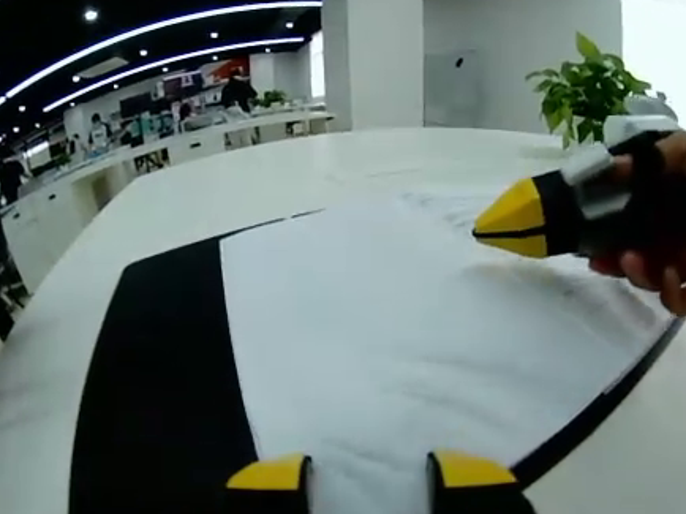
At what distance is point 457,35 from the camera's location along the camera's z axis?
280.3 centimetres

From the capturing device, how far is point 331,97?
9.553 ft

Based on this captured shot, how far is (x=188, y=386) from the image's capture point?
15.5 cm

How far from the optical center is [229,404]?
0.474 feet

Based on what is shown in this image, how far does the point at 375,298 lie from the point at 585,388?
134 mm

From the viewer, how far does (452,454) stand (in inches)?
3.76

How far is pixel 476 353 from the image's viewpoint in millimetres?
153

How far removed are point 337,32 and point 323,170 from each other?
2715mm

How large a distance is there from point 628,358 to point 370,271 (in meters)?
0.180

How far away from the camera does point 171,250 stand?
0.319 metres

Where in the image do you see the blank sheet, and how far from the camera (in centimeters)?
[367,336], 17.6 centimeters

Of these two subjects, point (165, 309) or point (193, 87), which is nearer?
point (165, 309)

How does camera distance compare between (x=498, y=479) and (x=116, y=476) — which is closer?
(x=498, y=479)

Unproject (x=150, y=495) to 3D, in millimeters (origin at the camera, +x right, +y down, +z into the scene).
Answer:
(-87, 97, 98)

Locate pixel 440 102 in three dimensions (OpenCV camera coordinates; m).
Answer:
(1.026, -1.756, 3.306)

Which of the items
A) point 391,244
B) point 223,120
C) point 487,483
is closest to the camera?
point 487,483

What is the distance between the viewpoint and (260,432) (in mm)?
127

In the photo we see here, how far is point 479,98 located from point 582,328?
3337 mm
